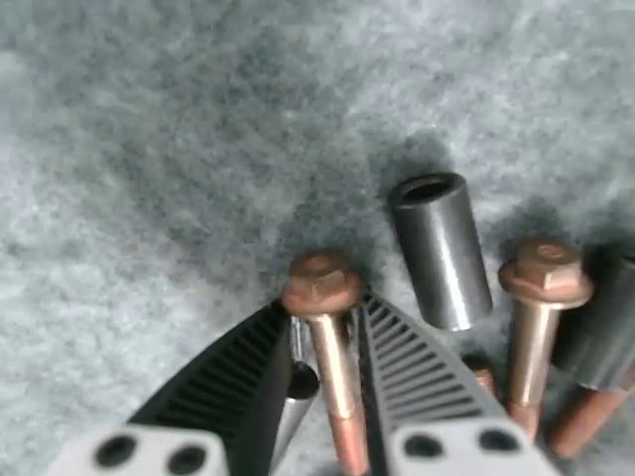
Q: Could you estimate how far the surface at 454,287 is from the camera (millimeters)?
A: 100 millimetres
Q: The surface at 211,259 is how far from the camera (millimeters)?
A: 110 millimetres
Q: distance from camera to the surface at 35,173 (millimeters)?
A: 103 millimetres
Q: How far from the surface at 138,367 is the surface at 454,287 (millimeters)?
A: 86 millimetres
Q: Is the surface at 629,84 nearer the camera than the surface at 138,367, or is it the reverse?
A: The surface at 629,84
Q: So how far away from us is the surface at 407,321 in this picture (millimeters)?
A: 104 millimetres
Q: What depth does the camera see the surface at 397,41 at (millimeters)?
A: 93 millimetres
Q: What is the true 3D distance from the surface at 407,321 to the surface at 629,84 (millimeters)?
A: 71 millimetres
